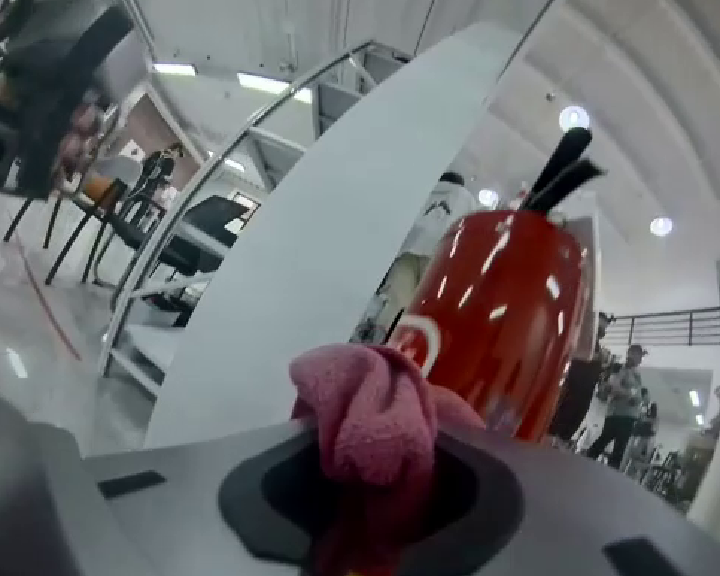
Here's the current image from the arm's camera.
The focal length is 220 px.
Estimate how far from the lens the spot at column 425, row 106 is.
approximately 45.8 cm
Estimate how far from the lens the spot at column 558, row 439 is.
approximately 137.4 cm
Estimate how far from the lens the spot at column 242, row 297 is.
approximately 37.2 cm
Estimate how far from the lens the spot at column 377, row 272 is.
approximately 39.6 cm
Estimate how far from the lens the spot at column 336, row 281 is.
approximately 38.9 cm
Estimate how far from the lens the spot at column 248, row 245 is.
approximately 38.1 cm
